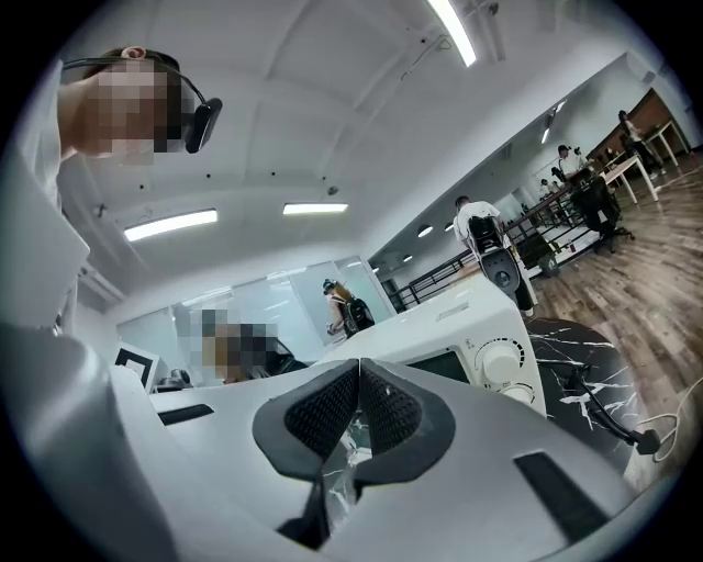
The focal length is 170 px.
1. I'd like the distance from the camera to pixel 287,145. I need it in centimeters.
About 212.2 cm.
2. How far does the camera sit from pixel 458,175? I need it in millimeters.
About 2428 mm.
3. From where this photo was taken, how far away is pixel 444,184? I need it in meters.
About 2.669 m.
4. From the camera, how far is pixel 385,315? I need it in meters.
About 4.228 m.
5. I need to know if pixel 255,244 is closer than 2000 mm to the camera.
No.
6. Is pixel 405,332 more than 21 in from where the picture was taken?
No.
